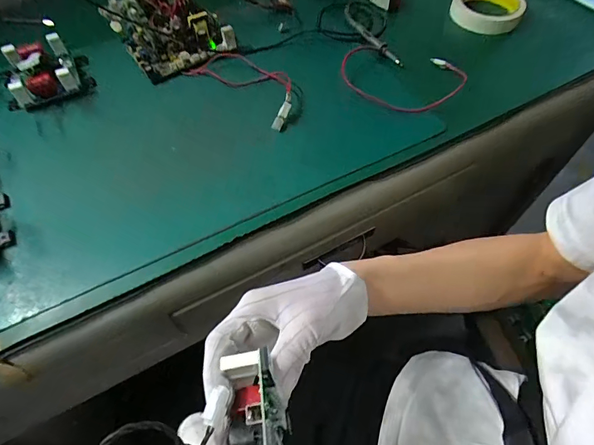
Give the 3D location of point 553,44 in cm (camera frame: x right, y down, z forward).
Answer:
(37.1, -25.7, 56.3)

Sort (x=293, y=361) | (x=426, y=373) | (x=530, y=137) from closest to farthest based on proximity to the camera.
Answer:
(x=293, y=361) < (x=426, y=373) < (x=530, y=137)

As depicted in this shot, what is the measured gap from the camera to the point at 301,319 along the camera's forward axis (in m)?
0.280

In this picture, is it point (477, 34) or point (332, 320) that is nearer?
point (332, 320)

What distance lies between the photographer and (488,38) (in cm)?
55.3

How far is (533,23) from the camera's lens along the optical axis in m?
0.528

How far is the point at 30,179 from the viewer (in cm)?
42.1

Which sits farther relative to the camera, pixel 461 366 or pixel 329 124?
pixel 329 124

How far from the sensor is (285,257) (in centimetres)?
41.7

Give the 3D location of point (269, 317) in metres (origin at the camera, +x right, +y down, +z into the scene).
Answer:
(-0.020, 0.070, 0.286)

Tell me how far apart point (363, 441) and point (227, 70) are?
0.485 m

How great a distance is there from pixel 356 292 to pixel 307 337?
67mm

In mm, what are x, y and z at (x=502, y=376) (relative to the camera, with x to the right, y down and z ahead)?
(228, 171, 431)

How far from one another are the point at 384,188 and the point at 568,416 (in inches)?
10.17

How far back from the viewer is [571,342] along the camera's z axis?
0.331 m

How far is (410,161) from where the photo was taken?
1.398 feet

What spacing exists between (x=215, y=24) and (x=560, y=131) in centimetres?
50.8

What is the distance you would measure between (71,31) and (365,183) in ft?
1.417

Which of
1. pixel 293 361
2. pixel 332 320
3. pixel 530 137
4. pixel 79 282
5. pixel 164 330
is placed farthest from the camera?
pixel 530 137

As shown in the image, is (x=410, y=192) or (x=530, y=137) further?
(x=530, y=137)

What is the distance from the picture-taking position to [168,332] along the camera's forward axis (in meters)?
0.431

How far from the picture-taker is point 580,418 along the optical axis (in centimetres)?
29.7

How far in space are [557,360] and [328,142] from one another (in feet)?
1.335
